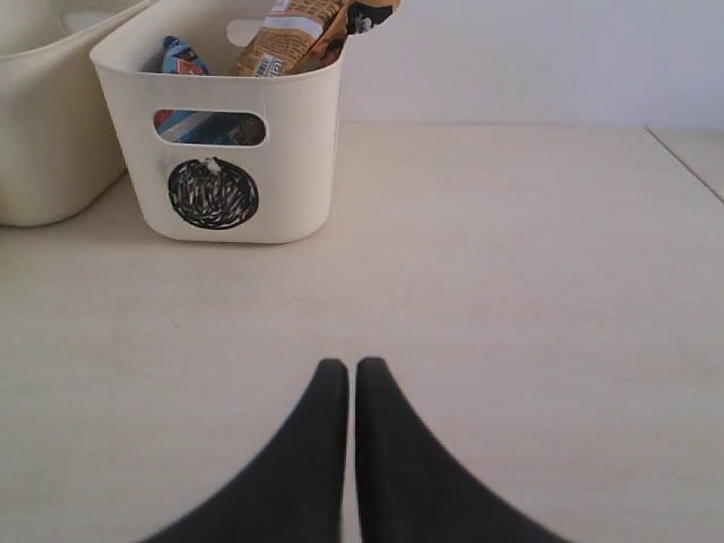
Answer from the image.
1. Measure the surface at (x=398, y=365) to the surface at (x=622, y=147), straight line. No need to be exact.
43 centimeters
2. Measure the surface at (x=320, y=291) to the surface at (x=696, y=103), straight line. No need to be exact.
53 centimeters
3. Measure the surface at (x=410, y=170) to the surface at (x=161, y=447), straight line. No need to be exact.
37 centimeters
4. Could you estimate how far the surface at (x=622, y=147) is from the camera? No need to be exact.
63 centimeters
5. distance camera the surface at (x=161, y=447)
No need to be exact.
30 centimeters
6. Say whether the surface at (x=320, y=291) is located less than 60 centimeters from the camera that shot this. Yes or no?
yes
